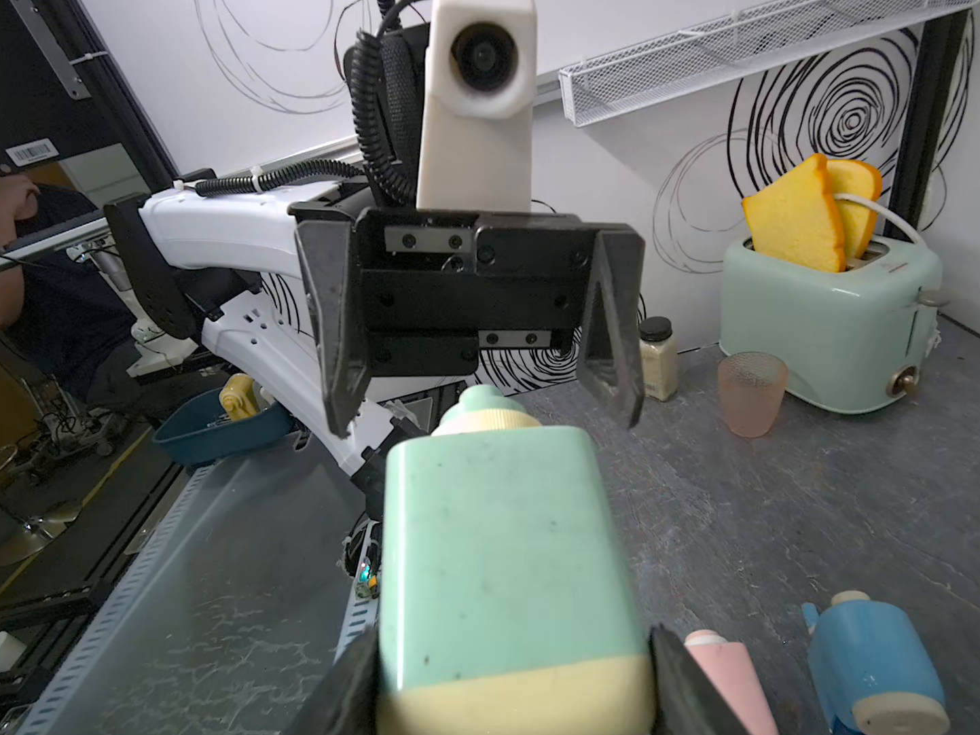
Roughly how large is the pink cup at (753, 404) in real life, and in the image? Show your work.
Actual size ≈ 9.7 cm
Edges: (753, 352), (753, 437)
Size in pixels = 437 − 352 = 85 px
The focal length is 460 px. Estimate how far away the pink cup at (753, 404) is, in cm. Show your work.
Distance from the camera = focal length × actual size / size in pixels = 460 × 9.7 / 85 = 52.5 cm
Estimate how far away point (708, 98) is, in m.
0.61
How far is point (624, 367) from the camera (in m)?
0.15
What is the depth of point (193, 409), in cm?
86.5
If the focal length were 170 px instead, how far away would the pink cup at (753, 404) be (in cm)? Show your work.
Distance from the camera = focal length × actual size / size in pixels = 170 × 9.7 / 85 = 19.4 cm
